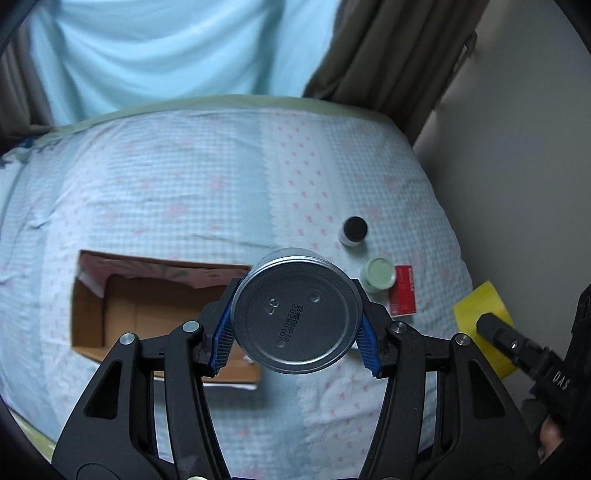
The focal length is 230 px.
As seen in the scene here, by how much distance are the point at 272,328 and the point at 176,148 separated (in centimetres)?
52.9

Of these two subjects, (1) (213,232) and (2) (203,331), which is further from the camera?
(1) (213,232)

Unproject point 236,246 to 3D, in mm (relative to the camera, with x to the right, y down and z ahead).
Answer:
(-107, 35, 401)

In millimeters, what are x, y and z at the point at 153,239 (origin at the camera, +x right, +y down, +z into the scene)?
(-270, 23, 371)

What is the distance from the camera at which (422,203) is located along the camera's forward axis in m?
0.544

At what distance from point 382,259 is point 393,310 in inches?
4.08

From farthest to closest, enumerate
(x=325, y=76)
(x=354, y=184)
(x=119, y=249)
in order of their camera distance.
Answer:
(x=325, y=76) > (x=354, y=184) > (x=119, y=249)

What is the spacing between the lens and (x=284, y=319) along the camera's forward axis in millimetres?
81

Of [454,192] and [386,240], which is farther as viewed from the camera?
[454,192]

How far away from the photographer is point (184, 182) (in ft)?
1.426

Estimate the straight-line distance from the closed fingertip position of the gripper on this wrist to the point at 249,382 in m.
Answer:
0.197

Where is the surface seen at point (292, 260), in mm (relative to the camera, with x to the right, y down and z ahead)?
(-1, 12, 81)

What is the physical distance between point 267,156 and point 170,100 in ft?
1.292

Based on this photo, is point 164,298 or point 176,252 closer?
point 164,298

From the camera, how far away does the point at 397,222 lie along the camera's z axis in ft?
1.616

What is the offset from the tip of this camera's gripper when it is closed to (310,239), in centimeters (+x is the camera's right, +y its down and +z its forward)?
(3.0, -1.1, 30.6)

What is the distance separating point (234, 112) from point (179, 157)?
204 mm

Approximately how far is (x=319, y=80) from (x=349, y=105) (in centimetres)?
13.6

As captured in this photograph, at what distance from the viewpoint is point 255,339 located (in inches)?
3.16

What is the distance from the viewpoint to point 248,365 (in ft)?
0.905

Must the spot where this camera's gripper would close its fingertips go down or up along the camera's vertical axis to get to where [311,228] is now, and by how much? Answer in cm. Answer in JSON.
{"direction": "up", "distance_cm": 3.3}

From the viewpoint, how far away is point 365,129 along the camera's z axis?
24.39 inches

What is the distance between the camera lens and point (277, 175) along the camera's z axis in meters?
0.487

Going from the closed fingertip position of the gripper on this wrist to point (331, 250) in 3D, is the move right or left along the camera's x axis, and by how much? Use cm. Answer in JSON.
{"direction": "right", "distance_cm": 7.1}

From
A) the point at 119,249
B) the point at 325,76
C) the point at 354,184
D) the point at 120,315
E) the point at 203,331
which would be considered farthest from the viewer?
the point at 325,76

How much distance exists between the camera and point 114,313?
0.946 feet

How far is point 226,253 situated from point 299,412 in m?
0.313
